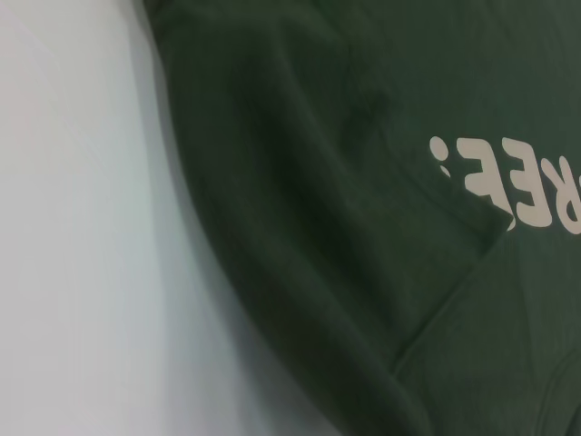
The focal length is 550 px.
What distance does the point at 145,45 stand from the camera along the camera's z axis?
0.673 feet

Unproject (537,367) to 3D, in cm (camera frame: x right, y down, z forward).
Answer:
(12.5, 7.2, 27.6)

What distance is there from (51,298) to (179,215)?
0.164 feet

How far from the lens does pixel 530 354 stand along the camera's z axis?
0.901 feet

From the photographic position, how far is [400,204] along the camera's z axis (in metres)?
0.250

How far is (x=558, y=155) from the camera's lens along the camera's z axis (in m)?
0.347

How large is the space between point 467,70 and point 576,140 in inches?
4.12

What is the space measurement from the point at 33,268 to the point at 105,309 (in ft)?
0.079

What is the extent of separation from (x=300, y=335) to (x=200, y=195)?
61 millimetres

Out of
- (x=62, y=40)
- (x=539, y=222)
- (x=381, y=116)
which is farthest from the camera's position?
(x=539, y=222)

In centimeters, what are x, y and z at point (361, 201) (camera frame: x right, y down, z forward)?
(3.2, -0.8, 22.7)

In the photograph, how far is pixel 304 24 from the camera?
0.240 m

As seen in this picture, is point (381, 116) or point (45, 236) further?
point (381, 116)

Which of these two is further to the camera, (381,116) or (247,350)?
(381,116)

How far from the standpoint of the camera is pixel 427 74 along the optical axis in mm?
294

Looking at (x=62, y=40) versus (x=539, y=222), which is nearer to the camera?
(x=62, y=40)

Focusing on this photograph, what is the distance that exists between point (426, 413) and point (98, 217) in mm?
146

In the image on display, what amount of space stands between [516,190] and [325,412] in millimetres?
179

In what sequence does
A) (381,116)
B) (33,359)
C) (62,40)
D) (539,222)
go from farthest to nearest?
1. (539,222)
2. (381,116)
3. (62,40)
4. (33,359)

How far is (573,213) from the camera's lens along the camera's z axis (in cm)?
33.8

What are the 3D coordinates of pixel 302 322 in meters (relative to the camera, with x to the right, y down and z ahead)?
(0.007, 0.036, 0.197)

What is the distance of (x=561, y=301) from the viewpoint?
0.997 feet

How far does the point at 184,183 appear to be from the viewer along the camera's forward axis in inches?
7.82
